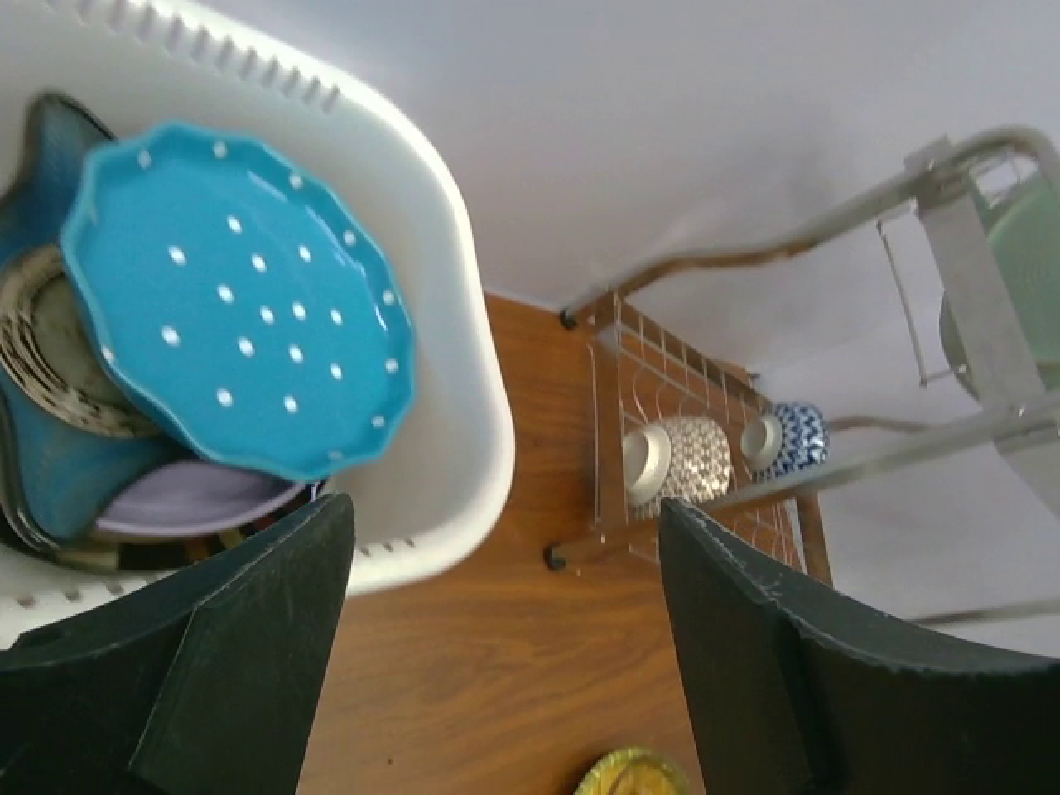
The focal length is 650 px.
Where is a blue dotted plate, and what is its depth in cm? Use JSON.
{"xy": [240, 298], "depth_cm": 33.1}
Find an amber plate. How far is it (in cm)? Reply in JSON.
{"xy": [631, 770], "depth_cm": 51.3}
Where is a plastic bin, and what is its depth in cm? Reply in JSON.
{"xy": [144, 65], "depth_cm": 31.7}
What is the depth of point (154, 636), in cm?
7.2
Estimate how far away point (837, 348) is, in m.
0.940
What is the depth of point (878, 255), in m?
0.721
